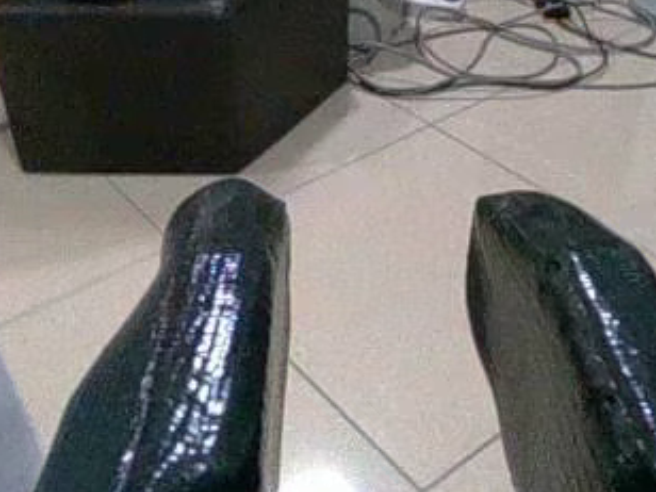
**Question:** How far back from the lens is the surface at (358, 463)?
A) 684 mm
B) 983 mm
C) 476 mm
D) 331 mm
**Answer:** B

**Question:** depth from camera for the surface at (507, 420)
A) 145 mm
B) 217 mm
C) 97 mm
D) 65 mm
**Answer:** C

**Question:** Checking: how far is the surface at (608, 288) from my camera right now?
A) 40 mm
B) 72 mm
C) 133 mm
**Answer:** B

**Question:** From the camera, how far is the surface at (486, 331)?
A) 102 mm
B) 203 mm
**Answer:** A

